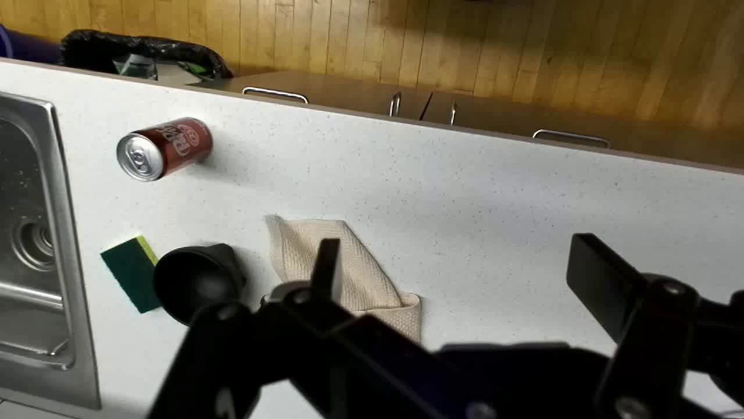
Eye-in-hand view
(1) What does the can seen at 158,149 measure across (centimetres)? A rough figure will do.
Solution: 5 cm
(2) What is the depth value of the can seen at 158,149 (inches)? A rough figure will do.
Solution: 18 in
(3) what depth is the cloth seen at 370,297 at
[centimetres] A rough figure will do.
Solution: 58 cm
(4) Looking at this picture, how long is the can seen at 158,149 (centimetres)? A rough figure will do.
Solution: 11 cm
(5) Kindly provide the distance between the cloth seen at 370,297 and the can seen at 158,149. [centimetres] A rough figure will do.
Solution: 32 cm
